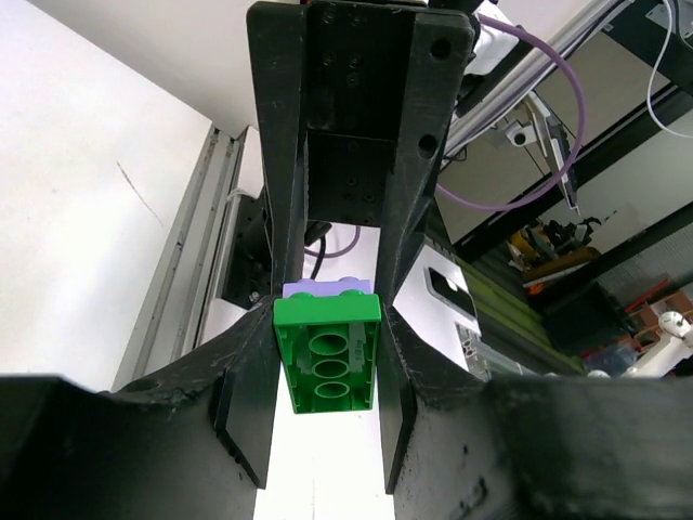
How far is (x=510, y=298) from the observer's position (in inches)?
147.80

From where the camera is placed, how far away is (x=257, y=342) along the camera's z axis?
0.348ft

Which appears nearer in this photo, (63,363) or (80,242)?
(63,363)

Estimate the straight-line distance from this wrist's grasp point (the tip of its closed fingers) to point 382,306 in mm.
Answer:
22

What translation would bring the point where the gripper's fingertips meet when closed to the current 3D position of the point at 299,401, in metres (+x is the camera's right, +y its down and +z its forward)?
(-0.011, 0.034, 0.007)

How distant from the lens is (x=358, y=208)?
213mm

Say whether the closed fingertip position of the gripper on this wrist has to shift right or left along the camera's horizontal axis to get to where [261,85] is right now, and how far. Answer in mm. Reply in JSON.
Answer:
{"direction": "left", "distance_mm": 25}

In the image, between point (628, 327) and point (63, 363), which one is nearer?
point (63, 363)

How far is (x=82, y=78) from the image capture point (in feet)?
1.803

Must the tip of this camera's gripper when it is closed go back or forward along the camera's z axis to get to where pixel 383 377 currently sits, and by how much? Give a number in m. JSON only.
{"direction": "back", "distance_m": 0.029}

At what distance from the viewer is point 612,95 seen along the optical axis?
2.922 metres

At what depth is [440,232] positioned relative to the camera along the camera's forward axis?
3527 mm

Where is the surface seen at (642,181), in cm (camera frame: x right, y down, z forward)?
(264.7, -73.7, 376.0)

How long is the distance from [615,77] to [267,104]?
11.858ft

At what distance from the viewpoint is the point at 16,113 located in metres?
0.451

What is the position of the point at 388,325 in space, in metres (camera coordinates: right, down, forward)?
(0.012, 0.017, 0.118)

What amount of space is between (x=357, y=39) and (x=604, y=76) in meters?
3.618

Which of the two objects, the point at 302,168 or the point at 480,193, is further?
the point at 480,193

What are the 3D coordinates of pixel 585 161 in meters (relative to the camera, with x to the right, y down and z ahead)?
(1.686, -0.720, 2.977)

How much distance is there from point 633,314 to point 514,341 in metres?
1.602

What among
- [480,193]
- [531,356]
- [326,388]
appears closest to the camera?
[326,388]

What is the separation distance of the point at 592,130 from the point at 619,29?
265.5cm

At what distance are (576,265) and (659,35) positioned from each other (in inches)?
147.46

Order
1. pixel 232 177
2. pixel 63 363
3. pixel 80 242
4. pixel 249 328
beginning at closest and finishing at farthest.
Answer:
pixel 249 328, pixel 63 363, pixel 80 242, pixel 232 177

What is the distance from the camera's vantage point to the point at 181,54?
66.1cm

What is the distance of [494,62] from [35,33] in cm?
57.1

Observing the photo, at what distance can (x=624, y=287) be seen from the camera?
3.820 metres
